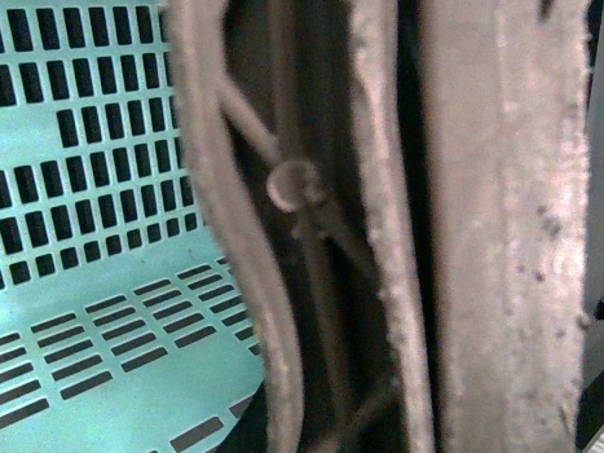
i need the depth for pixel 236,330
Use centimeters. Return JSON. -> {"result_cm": 30.0}
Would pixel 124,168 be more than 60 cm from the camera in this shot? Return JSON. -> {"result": false}
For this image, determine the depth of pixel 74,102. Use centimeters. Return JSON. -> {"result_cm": 29.1}
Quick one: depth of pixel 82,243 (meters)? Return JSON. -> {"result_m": 0.316}
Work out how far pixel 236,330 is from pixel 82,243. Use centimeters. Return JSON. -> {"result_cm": 10.8}
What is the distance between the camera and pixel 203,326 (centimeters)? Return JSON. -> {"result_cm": 30.3}
